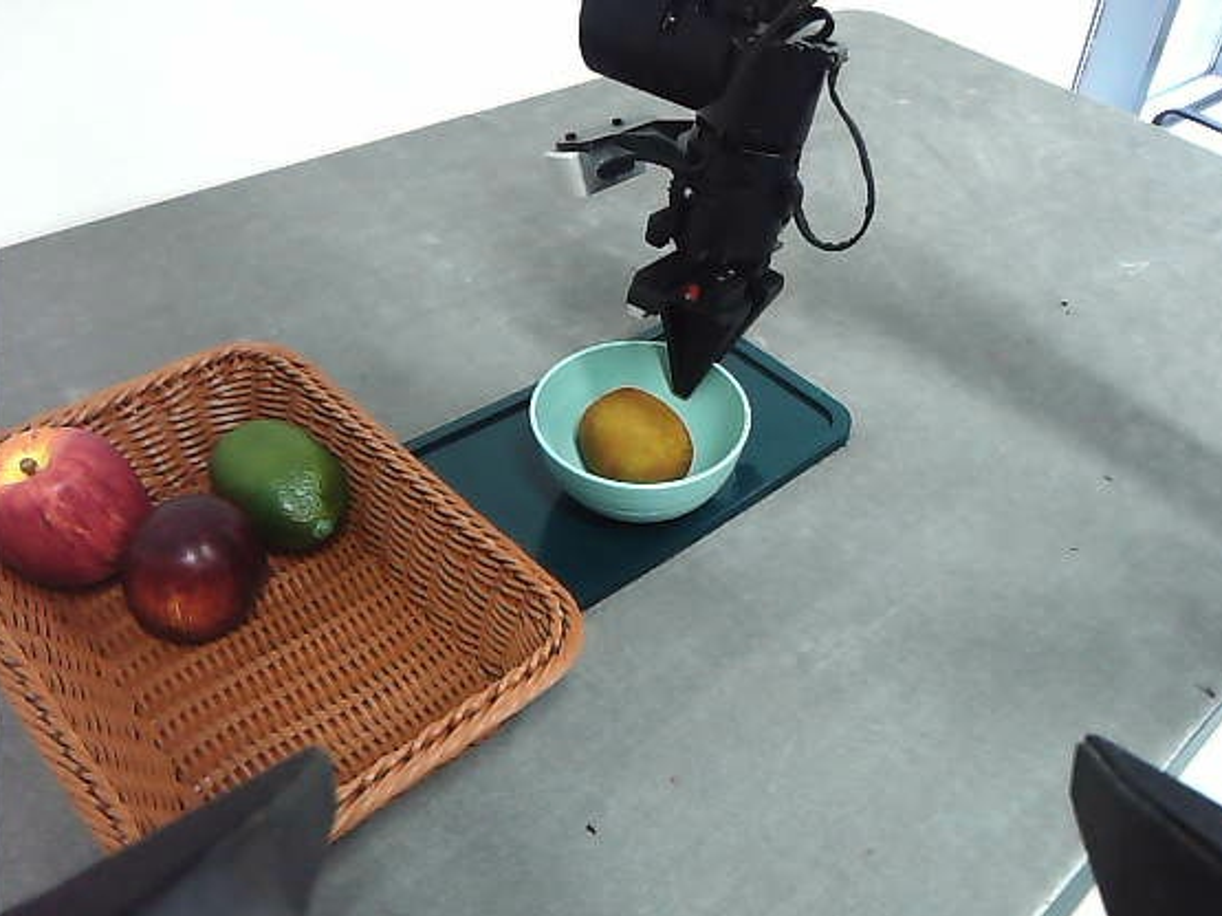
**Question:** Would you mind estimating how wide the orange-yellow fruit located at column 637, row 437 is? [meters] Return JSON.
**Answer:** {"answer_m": 0.064}

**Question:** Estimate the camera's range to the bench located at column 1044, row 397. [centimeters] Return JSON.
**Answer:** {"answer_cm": 68.3}

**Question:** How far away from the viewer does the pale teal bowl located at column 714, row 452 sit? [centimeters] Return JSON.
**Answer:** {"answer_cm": 57.6}

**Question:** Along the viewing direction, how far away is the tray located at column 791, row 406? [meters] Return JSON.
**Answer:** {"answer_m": 0.650}

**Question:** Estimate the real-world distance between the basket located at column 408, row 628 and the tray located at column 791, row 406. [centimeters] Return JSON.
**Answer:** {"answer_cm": 28.6}

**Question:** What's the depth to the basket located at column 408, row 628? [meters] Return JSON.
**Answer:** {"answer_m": 0.495}

